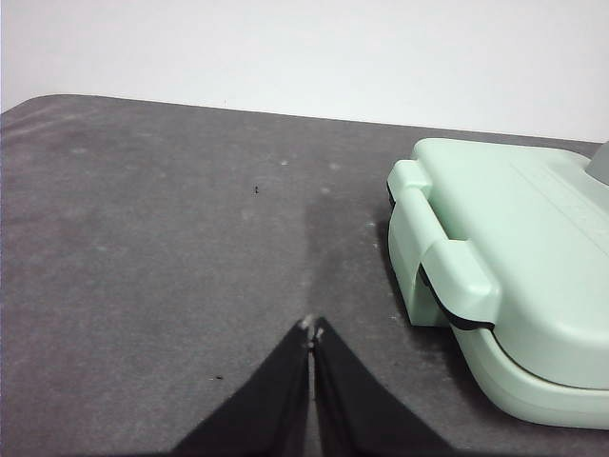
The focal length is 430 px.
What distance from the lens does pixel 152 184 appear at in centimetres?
44.8

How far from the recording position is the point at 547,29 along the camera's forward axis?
2.156 ft

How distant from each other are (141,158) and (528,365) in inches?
17.38

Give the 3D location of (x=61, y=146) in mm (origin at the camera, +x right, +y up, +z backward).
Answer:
(-290, 96, -503)

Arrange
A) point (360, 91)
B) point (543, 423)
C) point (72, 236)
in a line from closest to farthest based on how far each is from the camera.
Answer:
point (543, 423)
point (72, 236)
point (360, 91)

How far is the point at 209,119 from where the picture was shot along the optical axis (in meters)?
0.641

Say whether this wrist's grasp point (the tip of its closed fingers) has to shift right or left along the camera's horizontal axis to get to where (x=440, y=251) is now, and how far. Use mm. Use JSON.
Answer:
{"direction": "right", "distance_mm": 74}

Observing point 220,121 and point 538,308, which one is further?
point 220,121

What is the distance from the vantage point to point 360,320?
0.308 m

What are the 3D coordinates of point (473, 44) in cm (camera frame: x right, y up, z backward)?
(24.7, 28.3, -66.5)

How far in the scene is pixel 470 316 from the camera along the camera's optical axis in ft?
0.750

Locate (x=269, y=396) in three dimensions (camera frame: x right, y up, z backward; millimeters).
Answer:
(-8, -31, -81)

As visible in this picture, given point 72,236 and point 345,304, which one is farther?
point 72,236

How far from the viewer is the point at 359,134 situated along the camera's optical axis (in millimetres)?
655

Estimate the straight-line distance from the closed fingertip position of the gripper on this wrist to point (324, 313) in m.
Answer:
0.190

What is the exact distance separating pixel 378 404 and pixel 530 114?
30.50 inches

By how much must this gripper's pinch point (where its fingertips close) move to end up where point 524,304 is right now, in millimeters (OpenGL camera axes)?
(101, -6, -85)

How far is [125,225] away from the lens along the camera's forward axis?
0.378 meters

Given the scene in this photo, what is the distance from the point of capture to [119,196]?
1.376 feet

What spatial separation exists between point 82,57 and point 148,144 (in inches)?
8.85

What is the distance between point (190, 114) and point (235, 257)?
1.220ft

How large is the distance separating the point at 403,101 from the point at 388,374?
1.771ft

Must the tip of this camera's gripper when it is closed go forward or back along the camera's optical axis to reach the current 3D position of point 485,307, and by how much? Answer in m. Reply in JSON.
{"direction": "forward", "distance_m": 0.102}

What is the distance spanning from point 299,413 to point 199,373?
0.572ft

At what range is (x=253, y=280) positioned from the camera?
333 mm

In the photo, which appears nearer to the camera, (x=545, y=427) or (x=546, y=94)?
(x=545, y=427)

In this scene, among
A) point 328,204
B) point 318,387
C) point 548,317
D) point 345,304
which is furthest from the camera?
point 328,204
